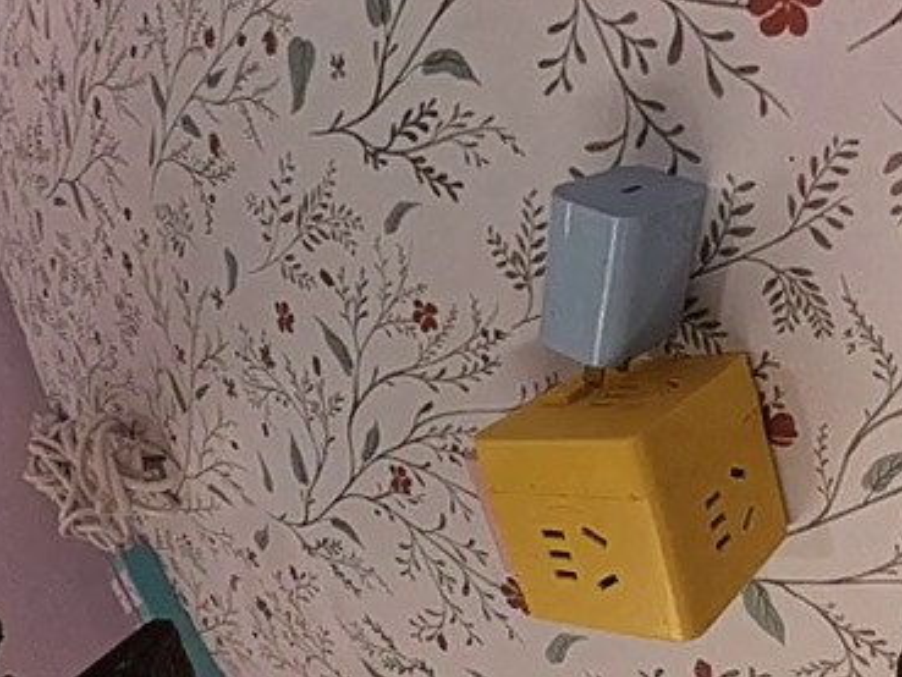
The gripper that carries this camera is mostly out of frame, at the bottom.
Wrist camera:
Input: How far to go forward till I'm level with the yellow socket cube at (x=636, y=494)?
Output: Approximately 8.4 cm.
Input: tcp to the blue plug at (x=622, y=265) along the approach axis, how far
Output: Approximately 11.7 cm.
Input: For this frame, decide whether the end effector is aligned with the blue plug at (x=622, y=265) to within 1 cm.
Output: No.
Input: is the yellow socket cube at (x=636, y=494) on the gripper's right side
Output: Yes.
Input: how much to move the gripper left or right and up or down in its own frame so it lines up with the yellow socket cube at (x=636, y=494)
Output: Right: 2.3 cm, down: 4.5 cm.
